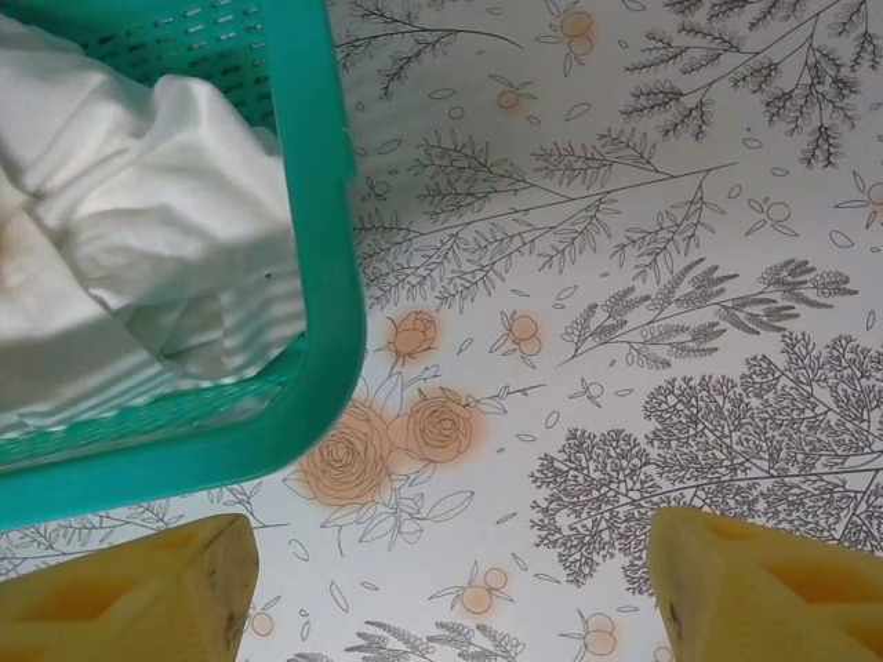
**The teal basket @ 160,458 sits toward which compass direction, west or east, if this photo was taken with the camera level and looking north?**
West.

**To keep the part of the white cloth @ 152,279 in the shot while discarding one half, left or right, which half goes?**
Right.

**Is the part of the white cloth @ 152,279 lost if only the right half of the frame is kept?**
Yes.

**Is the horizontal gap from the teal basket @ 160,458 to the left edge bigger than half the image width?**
No.

